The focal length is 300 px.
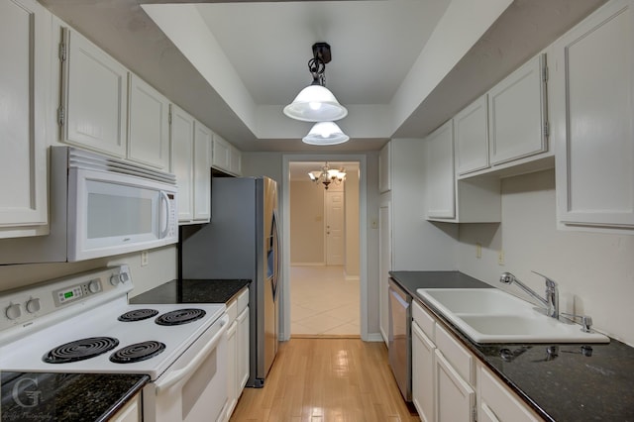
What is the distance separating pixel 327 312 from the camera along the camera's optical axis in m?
4.35

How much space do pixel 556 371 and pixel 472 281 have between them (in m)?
1.39

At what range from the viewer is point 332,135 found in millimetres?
2178

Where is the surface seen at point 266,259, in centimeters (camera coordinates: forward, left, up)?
(262, 44, -42)

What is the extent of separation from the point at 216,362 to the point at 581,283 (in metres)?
1.92

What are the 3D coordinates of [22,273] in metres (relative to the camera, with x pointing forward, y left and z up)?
(1.24, 1.23, -0.26)

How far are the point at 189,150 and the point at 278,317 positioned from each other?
2084 millimetres

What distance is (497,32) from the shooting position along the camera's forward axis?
1201mm

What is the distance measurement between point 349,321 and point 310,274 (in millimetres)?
3137

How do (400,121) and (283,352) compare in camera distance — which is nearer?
(400,121)

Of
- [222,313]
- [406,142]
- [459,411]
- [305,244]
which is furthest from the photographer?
[305,244]

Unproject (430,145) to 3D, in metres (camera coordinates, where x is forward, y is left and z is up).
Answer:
(2.71, -1.03, 0.60)

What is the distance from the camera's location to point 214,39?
179 cm

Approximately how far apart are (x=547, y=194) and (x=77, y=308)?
2521 mm

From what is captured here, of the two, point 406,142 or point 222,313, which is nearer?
point 222,313

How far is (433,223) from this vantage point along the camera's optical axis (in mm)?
2838

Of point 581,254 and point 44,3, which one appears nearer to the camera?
point 44,3

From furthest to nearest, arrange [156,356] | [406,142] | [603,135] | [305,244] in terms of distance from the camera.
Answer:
[305,244]
[406,142]
[156,356]
[603,135]

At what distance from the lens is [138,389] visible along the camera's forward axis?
978 millimetres

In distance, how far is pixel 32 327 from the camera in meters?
1.18

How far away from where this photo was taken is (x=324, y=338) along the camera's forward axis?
3457 mm

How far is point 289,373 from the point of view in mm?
2701

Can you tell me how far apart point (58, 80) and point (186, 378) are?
1.26 metres
